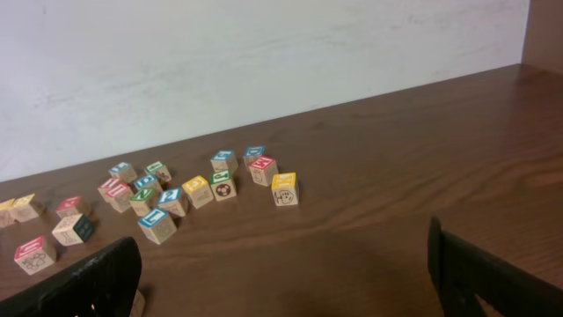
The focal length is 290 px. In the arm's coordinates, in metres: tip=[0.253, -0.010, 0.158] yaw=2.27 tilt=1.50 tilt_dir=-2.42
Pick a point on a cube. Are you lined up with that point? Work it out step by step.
Cube: at (196, 187)
Where the gripper would land if lowered vertically: below the image
Offset right in the image ~ -0.147 m
Offset up in the image ~ 0.258 m
Image right, in the arm's axes = (cos(yaw), sin(yaw)) = (cos(2.27), sin(2.27)) = (-0.644, 0.765)
Image up, in the arm's axes = (-sin(yaw), cos(yaw)) = (-0.765, -0.644)
Move = offset right * image right + offset up * image up = -0.147 * (-0.644, 0.765) + 0.258 * (-0.765, -0.644) = (-0.103, -0.279) m
Target = tip + move = (0.253, -0.010) + (-0.103, -0.279) = (0.150, -0.289) m
Length of the move = sqrt((-0.103)**2 + (-0.279)**2) = 0.297 m
Lined up (within 0.02 m)? 0.297 >= 0.02, so no
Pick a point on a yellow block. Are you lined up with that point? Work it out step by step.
Yellow block: at (284, 180)
Where the gripper would land if lowered vertically: below the image
Offset right in the image ~ -0.024 m
Offset up in the image ~ 0.241 m
Image right, in the arm's axes = (cos(yaw), sin(yaw)) = (cos(2.27), sin(2.27)) = (-0.644, 0.765)
Image up, in the arm's axes = (-sin(yaw), cos(yaw)) = (-0.765, -0.644)
Move = offset right * image right + offset up * image up = -0.024 * (-0.644, 0.765) + 0.241 * (-0.765, -0.644) = (-0.169, -0.174) m
Target = tip + move = (0.253, -0.010) + (-0.169, -0.174) = (0.084, -0.184) m
Length of the move = sqrt((-0.169)**2 + (-0.174)**2) = 0.243 m
Lined up (within 0.02 m)? 0.243 >= 0.02, so no
